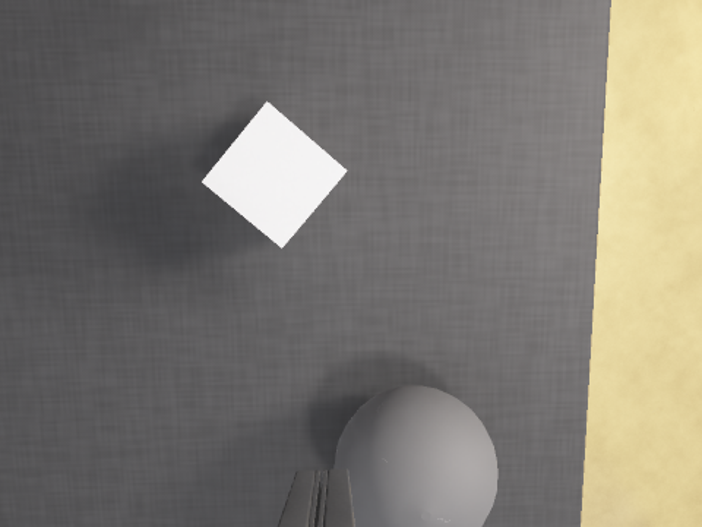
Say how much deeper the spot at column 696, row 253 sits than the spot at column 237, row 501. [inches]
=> 29.9 inches
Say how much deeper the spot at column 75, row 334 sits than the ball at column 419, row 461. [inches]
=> 2.2 inches
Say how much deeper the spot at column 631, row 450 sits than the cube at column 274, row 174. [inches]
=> 34.7 inches
